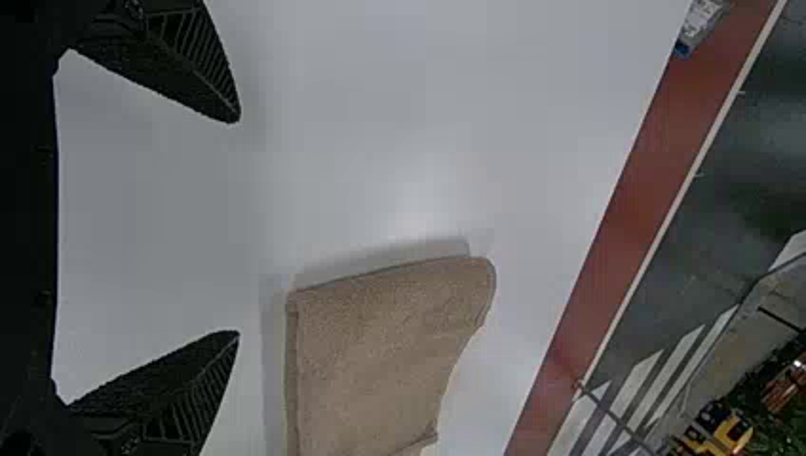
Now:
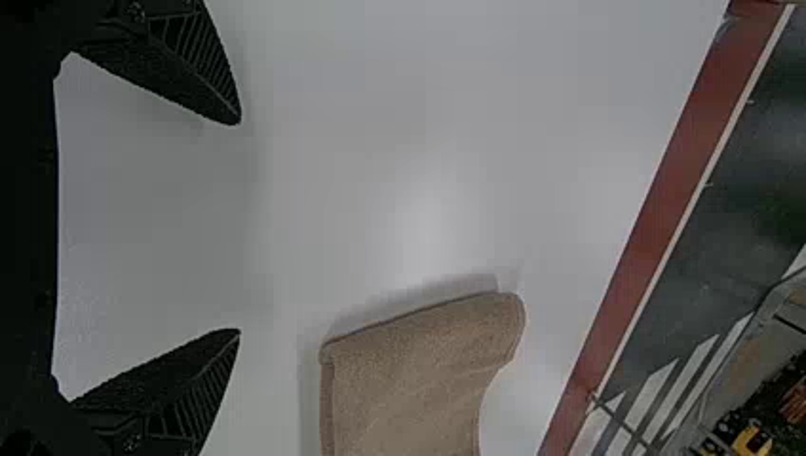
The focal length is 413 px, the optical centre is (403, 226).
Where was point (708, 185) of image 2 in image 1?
[698, 175]
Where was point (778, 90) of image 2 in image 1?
[769, 82]
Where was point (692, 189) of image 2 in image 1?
[682, 179]
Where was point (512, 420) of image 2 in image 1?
[489, 391]
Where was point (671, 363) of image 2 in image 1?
[656, 354]
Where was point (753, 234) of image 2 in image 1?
[741, 227]
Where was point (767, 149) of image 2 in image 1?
[756, 141]
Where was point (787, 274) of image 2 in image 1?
[774, 266]
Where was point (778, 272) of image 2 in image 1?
[765, 265]
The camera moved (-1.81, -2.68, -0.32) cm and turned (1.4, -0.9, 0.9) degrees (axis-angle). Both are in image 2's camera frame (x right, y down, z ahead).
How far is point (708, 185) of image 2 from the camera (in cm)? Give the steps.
In image 1: (698, 175)
Lens distortion: small
Corrected for the turn = (698, 175) rotated by (-1.4, 0.9, -0.9) degrees = (706, 180)
Shift in y = 180 − 185 = -5 px, too small to triangulate
Estimated depth ≈ 253.2 cm
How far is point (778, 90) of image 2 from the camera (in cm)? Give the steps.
In image 1: (769, 82)
Lens distortion: small
Corrected for the turn = (769, 82) rotated by (-1.4, 0.9, -0.9) degrees = (775, 85)
Shift in y = 85 − 90 = -5 px, too small to triangulate
Estimated depth ≈ 245.9 cm
